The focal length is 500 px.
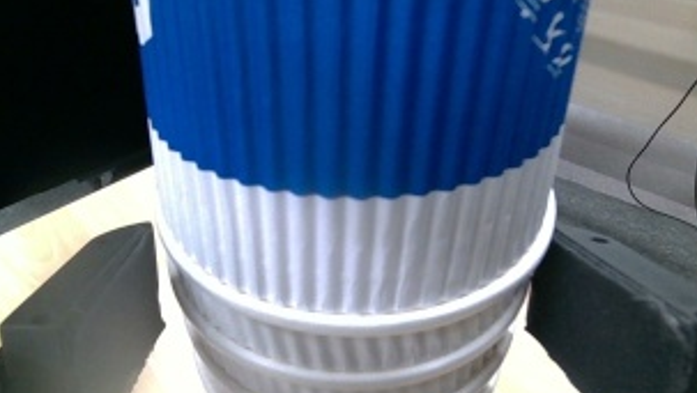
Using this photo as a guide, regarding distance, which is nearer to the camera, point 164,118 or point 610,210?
point 164,118

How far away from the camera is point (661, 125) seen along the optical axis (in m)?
1.488

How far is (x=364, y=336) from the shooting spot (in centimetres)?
6.4

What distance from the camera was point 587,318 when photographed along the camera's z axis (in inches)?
3.32

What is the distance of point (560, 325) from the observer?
91 mm

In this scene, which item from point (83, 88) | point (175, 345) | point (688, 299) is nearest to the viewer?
point (688, 299)

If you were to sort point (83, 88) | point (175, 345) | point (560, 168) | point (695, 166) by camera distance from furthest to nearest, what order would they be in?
point (560, 168)
point (695, 166)
point (83, 88)
point (175, 345)

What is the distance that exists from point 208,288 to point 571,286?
0.198 feet

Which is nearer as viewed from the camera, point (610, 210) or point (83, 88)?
point (83, 88)

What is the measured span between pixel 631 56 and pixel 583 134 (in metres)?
0.309

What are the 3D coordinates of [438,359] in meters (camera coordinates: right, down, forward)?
(0.012, 0.023, 0.071)

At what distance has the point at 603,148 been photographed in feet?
5.569

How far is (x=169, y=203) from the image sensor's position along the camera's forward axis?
6.8cm

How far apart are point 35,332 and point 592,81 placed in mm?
1759

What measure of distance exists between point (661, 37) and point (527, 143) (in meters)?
1.619

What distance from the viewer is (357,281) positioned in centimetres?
6.1

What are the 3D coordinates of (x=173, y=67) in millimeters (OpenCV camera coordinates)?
(-20, -15, 55)

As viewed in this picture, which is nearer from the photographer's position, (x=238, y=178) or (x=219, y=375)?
(x=238, y=178)

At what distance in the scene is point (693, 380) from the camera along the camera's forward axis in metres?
0.067

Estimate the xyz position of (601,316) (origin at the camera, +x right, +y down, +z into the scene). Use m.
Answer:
(0.039, 0.019, 0.081)

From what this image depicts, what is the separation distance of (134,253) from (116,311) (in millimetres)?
11

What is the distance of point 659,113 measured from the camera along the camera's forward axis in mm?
1519
